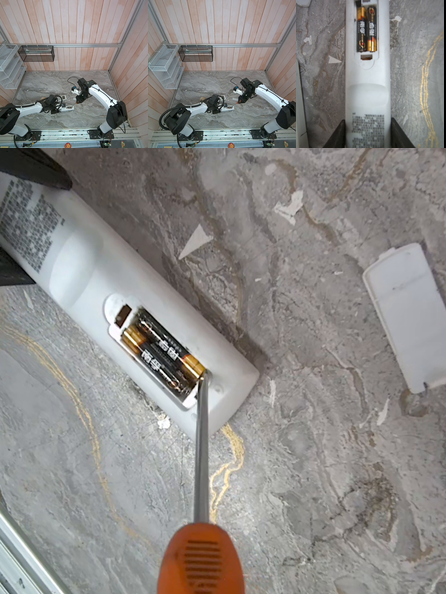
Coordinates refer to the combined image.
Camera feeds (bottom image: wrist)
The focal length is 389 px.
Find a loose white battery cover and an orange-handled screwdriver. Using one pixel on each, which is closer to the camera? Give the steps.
Loose white battery cover: at (415, 317), depth ≈ 17.6 cm
Orange-handled screwdriver: at (198, 587), depth ≈ 8.3 cm
Comparison: 8.3 < 17.6
Answer: orange-handled screwdriver
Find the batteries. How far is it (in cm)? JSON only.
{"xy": [157, 358], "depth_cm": 20.2}
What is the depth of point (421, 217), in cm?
16.9
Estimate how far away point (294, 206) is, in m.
0.184
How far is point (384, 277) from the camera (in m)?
0.177
